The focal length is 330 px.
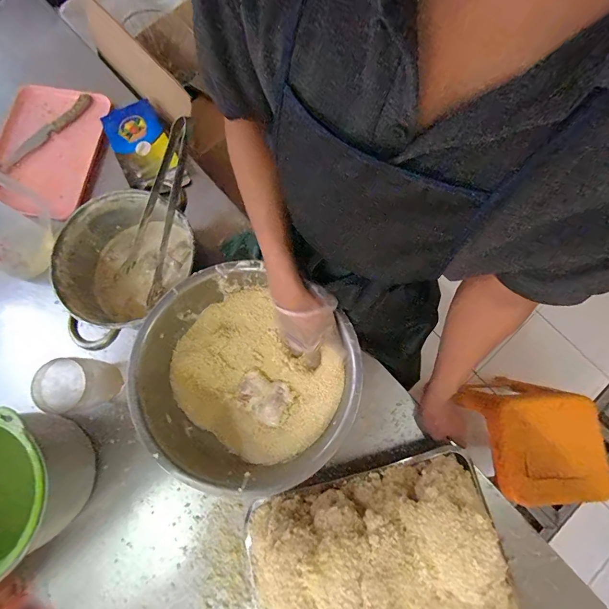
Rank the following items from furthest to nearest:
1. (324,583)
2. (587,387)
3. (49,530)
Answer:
(587,387)
(49,530)
(324,583)

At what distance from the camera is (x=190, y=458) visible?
485 mm

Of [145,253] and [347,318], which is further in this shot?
[145,253]

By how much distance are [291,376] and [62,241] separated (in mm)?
439

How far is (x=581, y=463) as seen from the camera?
0.90 meters

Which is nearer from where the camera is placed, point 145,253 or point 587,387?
point 145,253

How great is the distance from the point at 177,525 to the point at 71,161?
0.77m

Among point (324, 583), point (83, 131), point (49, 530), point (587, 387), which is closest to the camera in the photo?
point (324, 583)

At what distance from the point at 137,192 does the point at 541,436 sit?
1200mm

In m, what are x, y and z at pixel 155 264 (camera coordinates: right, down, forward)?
(-0.287, -0.076, 0.636)

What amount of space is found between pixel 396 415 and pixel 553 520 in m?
1.27

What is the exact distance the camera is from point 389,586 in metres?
0.41

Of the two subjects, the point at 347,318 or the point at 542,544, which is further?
the point at 542,544

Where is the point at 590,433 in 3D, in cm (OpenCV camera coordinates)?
(79.8, 36.1, 92.6)

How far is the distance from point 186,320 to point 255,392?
0.17 meters

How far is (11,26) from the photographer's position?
2.805 ft

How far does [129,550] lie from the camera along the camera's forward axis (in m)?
0.56

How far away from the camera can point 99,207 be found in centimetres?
57.0

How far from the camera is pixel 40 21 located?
34.90 inches

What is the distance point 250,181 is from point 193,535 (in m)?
0.58

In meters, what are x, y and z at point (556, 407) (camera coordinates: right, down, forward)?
(0.746, 0.306, 0.980)

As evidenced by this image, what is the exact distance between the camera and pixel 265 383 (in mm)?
568

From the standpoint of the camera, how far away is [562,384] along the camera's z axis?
5.057 feet
